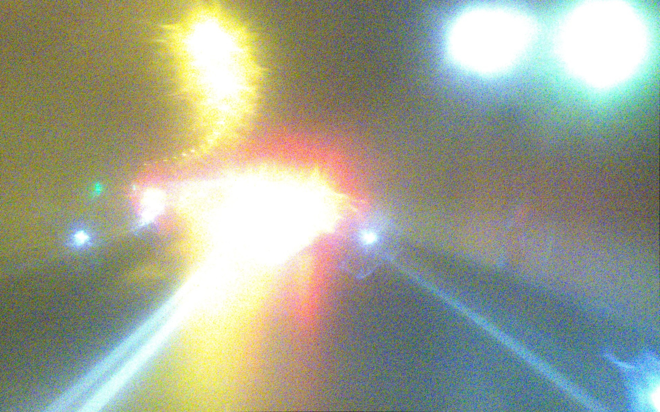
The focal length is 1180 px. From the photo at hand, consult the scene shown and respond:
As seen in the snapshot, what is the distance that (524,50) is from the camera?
744 inches

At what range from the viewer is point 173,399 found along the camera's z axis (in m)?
8.45

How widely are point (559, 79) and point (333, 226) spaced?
43.8 ft

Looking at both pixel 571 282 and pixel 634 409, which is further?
pixel 571 282

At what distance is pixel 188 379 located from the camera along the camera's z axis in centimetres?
933

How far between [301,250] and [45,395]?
21.6 m

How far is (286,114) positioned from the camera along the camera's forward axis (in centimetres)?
123

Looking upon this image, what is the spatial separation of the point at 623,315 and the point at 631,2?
135 inches

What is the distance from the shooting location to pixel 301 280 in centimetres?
2942

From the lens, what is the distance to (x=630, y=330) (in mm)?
11883

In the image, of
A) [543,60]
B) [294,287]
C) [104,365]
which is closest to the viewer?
[104,365]

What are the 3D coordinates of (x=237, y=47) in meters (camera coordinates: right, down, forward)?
(-2.24, -3.79, 29.18)

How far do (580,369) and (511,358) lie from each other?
5.04 ft

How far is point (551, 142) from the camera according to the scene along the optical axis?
17553 millimetres

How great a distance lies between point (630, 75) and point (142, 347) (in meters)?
6.46

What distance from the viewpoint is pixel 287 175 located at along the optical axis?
96.7 feet

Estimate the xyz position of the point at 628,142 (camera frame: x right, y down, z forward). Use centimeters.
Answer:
(352, -69, 1381)

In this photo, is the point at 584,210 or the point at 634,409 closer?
the point at 634,409

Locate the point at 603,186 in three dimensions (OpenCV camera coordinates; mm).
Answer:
(3385, -180, 14468)

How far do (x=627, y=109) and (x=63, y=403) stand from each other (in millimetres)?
7830

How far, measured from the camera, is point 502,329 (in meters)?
12.8

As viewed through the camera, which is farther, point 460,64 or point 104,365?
point 460,64

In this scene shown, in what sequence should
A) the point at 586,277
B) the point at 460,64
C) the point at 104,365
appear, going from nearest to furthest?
the point at 104,365 → the point at 586,277 → the point at 460,64
